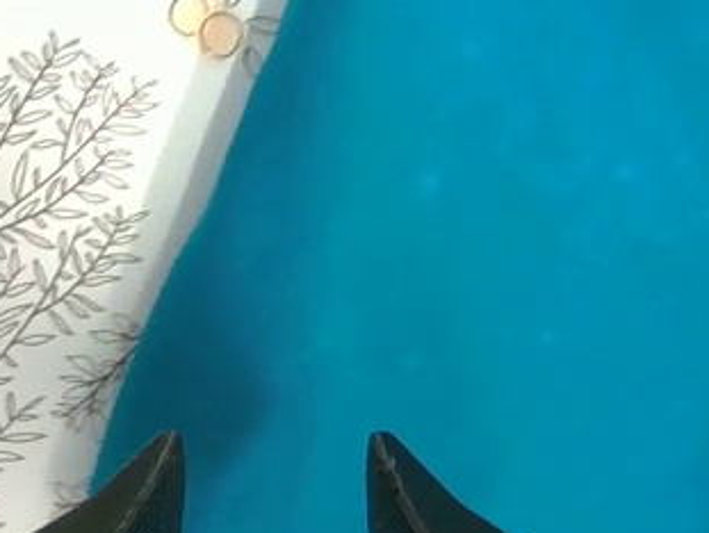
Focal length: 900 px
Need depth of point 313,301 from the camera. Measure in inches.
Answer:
7.3 in, roughly.
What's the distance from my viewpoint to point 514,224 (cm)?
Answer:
Roughly 20.1 cm from the viewpoint.
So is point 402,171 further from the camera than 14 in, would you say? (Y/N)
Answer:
N
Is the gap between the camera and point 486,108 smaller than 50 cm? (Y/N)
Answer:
Y
